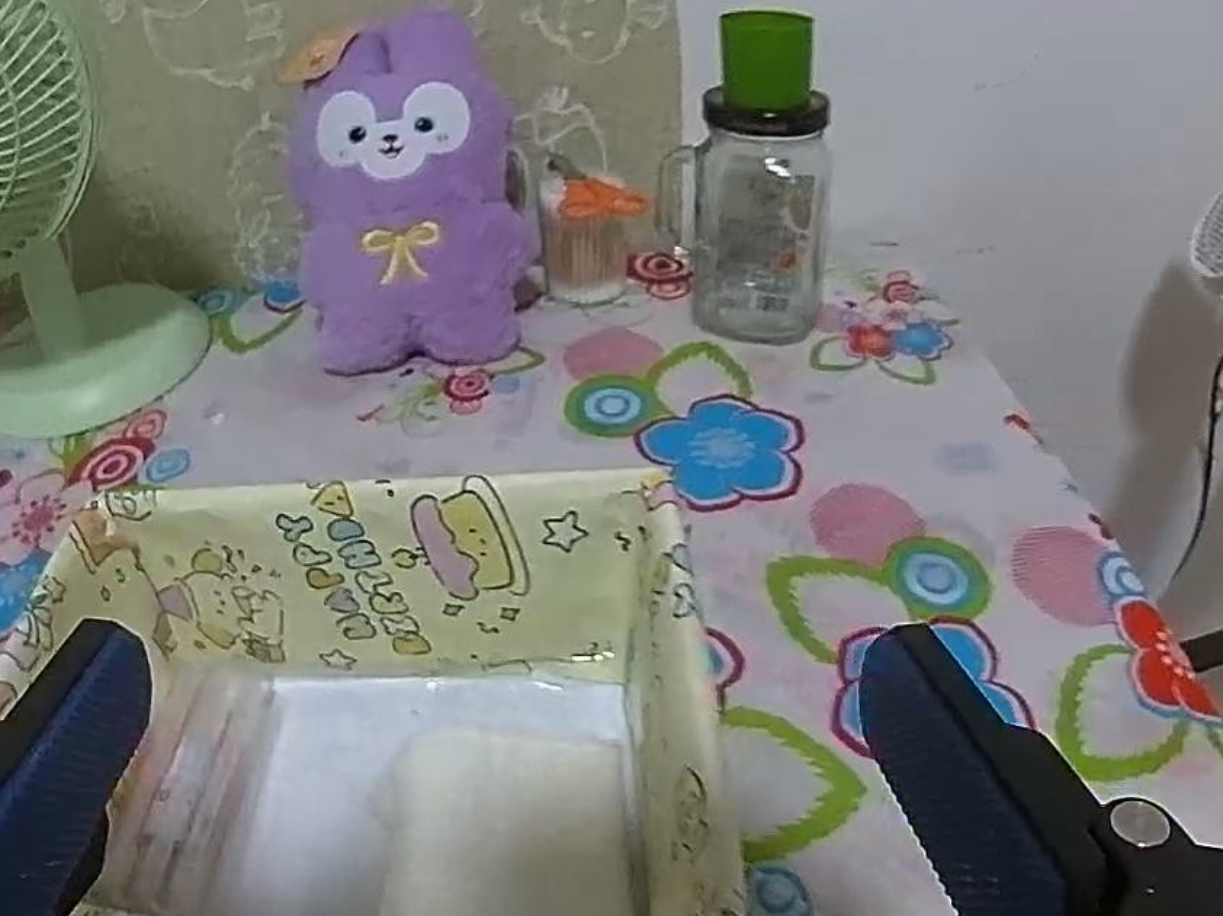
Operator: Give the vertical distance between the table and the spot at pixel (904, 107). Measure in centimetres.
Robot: 10.0cm
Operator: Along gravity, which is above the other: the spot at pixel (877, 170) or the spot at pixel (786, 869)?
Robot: the spot at pixel (877, 170)
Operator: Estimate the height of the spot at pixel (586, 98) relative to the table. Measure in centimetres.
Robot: 11.3cm
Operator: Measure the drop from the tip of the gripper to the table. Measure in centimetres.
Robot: 17.1cm
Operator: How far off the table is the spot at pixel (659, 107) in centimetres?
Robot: 10.4cm
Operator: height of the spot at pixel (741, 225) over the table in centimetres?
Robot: 7.5cm
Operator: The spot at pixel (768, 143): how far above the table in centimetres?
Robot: 12.2cm
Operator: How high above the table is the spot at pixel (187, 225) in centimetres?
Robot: 5.1cm
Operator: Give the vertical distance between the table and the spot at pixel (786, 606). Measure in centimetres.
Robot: 0.0cm
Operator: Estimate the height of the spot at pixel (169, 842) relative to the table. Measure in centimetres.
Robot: 1.8cm
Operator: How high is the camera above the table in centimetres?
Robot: 27.1cm
